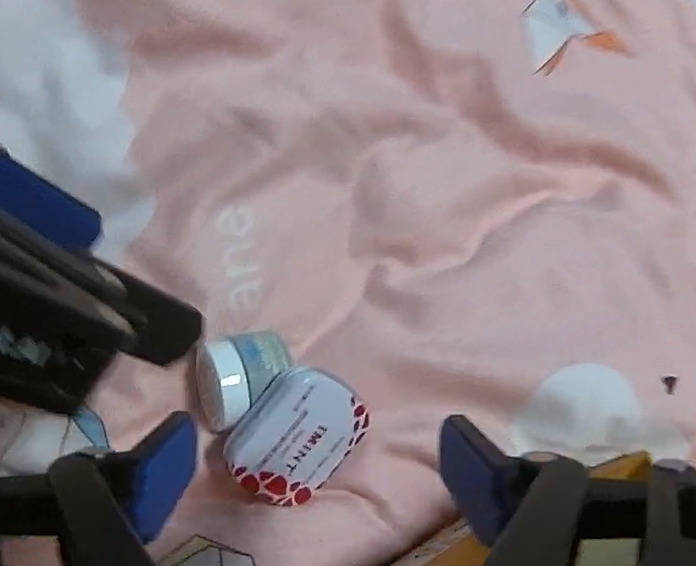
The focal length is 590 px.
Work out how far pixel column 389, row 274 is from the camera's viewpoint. 12.1 in.
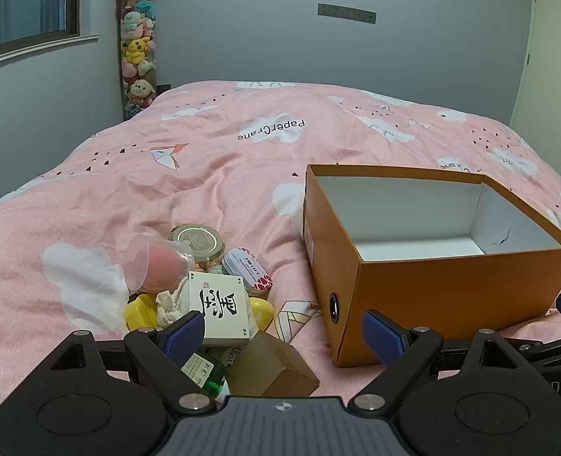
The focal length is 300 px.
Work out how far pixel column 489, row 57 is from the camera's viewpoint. 67.5 in.
